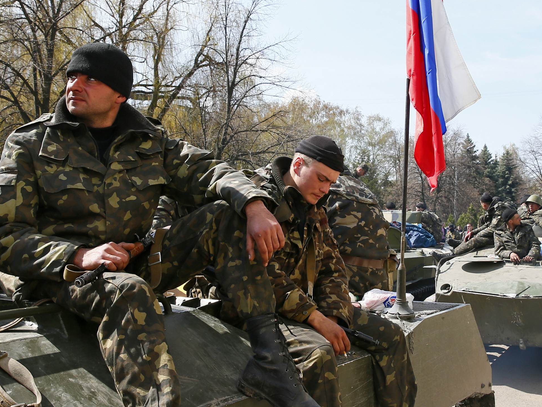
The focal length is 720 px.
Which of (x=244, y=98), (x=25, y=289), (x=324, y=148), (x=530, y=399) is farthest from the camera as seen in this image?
(x=244, y=98)

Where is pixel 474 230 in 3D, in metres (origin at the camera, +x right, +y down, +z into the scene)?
(3.54, 0.47, 12.52)

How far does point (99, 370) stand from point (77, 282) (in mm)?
301

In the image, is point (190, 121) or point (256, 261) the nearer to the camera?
point (256, 261)

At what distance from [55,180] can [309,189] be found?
4.16 feet

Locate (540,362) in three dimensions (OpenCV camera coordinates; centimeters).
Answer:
(353, 209, 942)

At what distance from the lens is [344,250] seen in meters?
5.26

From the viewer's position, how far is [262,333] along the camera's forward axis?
9.07 ft

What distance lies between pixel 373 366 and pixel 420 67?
255cm

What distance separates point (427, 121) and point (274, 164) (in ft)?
7.14

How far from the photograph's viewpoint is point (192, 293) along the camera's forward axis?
4.49 metres

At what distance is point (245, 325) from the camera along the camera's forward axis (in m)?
2.84

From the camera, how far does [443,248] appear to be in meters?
13.0

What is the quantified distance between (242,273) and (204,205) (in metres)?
0.33

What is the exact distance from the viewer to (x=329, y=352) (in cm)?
291

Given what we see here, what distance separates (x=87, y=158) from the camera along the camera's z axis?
9.13ft

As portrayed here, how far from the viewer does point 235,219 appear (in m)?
2.85

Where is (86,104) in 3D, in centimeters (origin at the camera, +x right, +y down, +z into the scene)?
(-74, -40, 285)

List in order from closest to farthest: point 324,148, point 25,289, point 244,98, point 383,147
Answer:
point 25,289, point 324,148, point 244,98, point 383,147

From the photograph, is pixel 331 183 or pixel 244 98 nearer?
pixel 331 183

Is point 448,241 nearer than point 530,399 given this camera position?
No

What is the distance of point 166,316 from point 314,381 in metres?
0.65

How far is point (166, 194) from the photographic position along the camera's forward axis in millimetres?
3155
